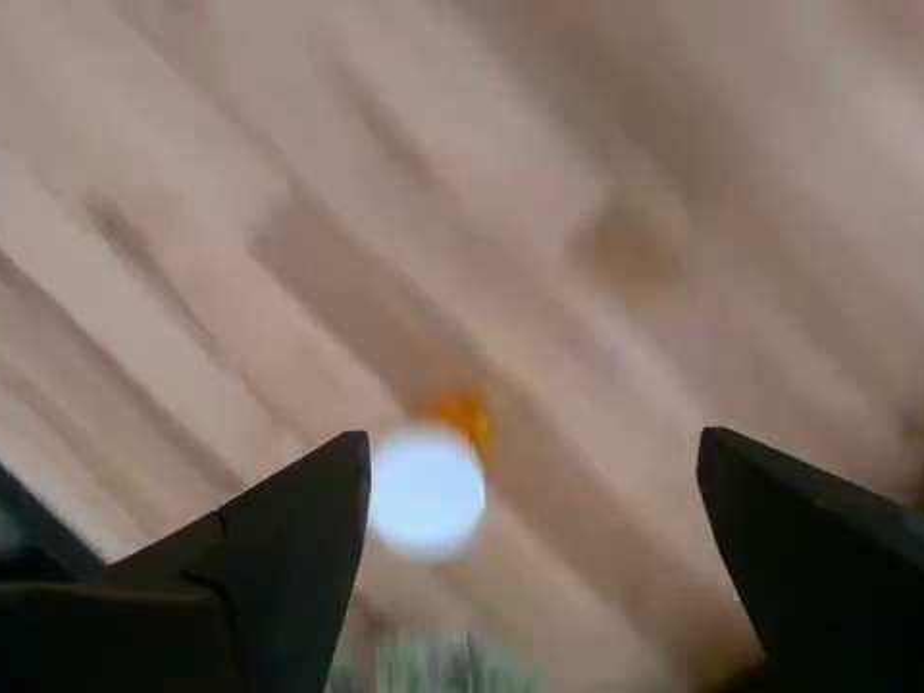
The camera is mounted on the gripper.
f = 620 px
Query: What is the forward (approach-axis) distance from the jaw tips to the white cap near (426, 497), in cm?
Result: 9.4 centimetres.
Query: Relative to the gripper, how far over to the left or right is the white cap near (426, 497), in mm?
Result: Left: 31 millimetres.
